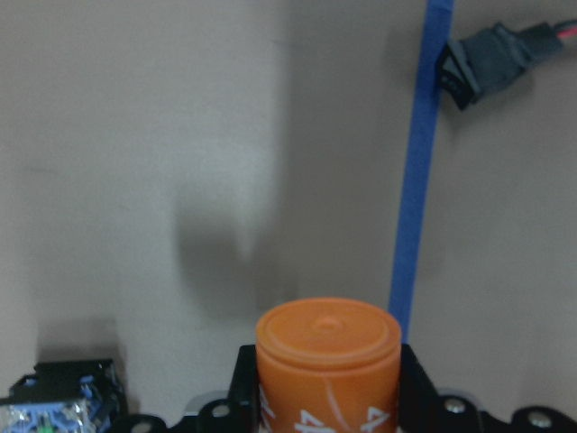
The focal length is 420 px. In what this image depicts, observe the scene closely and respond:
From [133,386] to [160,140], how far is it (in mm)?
107

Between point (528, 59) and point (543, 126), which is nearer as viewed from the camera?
point (528, 59)

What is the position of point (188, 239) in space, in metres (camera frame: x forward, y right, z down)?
(0.166, -0.041, 0.008)

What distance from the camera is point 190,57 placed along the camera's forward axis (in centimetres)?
15.0

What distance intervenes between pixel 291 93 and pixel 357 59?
1.06 inches

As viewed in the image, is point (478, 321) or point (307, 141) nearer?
point (307, 141)

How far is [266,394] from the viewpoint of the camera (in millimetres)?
126

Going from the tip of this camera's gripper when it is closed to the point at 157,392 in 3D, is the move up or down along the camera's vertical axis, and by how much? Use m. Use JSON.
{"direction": "down", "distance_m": 0.019}

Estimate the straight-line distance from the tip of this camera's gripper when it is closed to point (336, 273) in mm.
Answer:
37

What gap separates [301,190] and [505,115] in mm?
83

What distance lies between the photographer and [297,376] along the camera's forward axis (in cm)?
11.3

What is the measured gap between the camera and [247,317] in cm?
17.5

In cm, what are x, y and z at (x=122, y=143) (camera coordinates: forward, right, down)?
(15.6, -6.3, -2.8)

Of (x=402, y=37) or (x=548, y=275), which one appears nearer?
(x=402, y=37)

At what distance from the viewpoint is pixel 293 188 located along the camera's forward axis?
0.535 ft

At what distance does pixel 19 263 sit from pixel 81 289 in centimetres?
2.6

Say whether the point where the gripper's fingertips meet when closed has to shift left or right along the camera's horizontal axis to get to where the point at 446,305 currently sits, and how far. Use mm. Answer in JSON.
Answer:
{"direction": "right", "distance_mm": 54}

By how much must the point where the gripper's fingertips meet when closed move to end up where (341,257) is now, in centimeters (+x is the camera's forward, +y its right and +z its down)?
(1.0, 0.8, -4.1)

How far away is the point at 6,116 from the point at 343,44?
0.126 m

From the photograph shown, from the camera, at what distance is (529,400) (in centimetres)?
19.1

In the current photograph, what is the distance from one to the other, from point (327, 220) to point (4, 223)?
4.96 inches

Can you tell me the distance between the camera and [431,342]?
181 millimetres

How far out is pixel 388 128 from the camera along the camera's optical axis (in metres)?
0.159

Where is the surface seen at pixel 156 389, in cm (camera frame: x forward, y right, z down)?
(18.2, -5.9, 7.4)

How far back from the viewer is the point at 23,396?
155 millimetres
